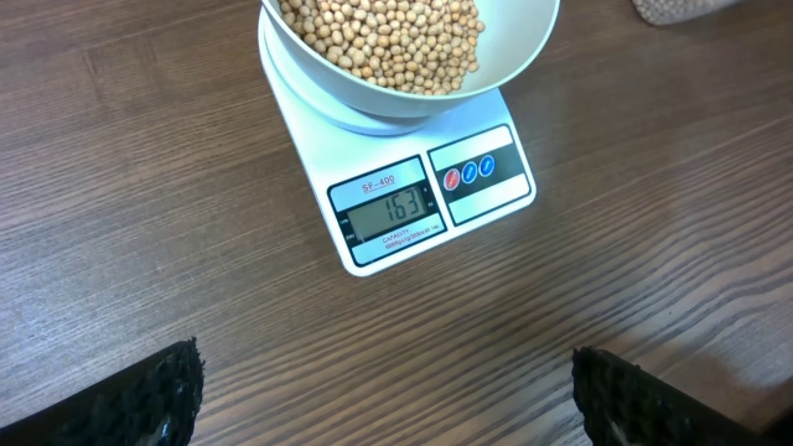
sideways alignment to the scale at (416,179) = 0.5 in right
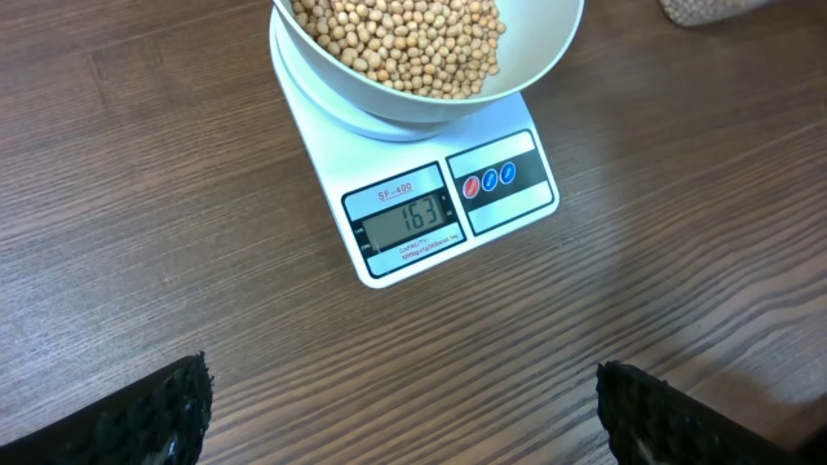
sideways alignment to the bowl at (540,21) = 2.9 in right
